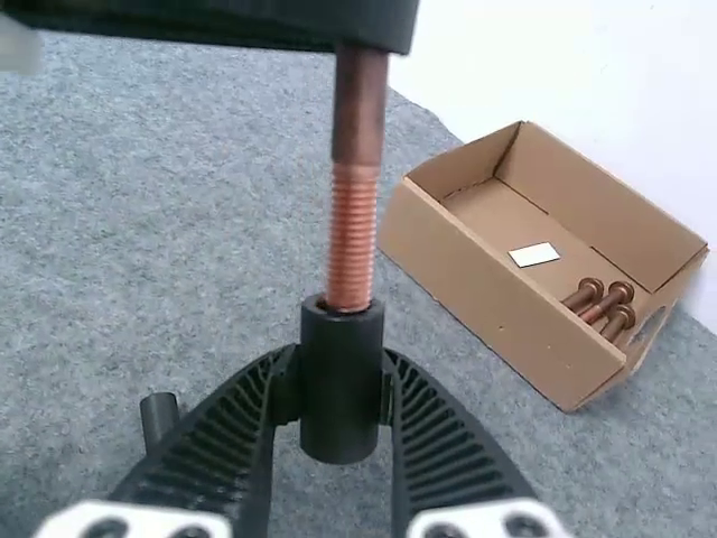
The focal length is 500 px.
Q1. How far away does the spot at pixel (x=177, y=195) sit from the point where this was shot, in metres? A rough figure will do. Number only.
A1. 0.37

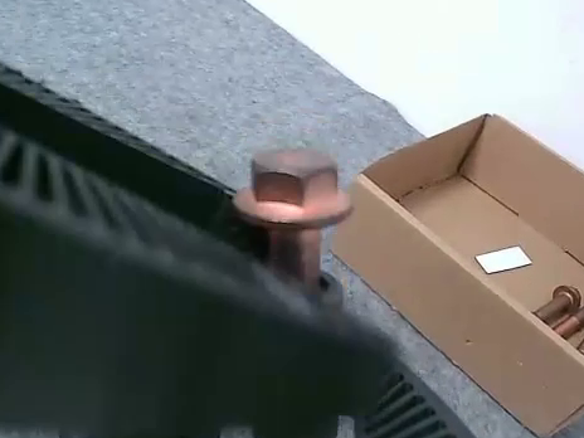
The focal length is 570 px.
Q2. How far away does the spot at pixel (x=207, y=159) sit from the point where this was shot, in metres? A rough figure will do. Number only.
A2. 0.44

